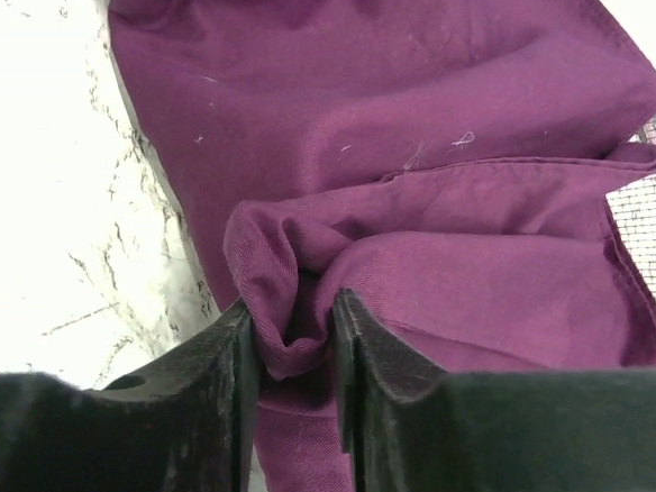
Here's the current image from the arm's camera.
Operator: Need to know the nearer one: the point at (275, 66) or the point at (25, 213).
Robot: the point at (25, 213)
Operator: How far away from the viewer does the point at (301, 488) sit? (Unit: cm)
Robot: 16.3 centimetres
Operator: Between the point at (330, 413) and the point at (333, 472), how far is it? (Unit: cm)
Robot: 2.7 centimetres
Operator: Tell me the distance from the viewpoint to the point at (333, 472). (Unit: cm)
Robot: 16.1 centimetres
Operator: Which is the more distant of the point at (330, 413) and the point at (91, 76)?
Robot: the point at (91, 76)
